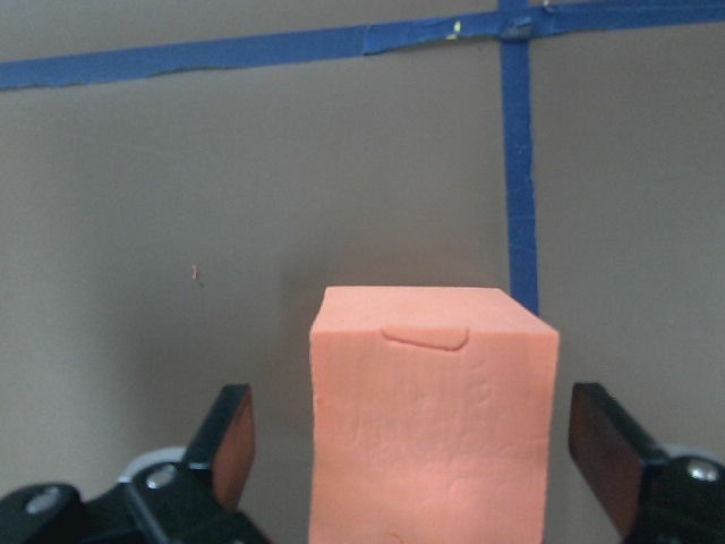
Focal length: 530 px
### Which of these is closer to the viewer: the point at (79, 334) or the point at (617, 527)? Use a full sentence.
Out of the point at (79, 334) and the point at (617, 527), closest to the camera is the point at (617, 527).

### At what distance from the camera does the point at (514, 253) appear? Use a full sentence.
Relative to the camera, the point at (514, 253) sits at a depth of 18.7 cm.

### From the camera's point of view, is the point at (380, 92) more than 10 cm away? Answer yes or no.
yes

### How long would a straight line from the point at (380, 92) to the point at (617, 527) be? Use a full sentence.
The real-world distance between the point at (380, 92) and the point at (617, 527) is approximately 14.1 cm.

### How far off is the point at (79, 334) from the point at (272, 269)? Use a full sentence.
A straight line from the point at (272, 269) to the point at (79, 334) would be 7.4 cm long.

### Depth of the point at (272, 269) from the viewer? Use a full sentence.
The camera is separated from the point at (272, 269) by 18.7 cm.

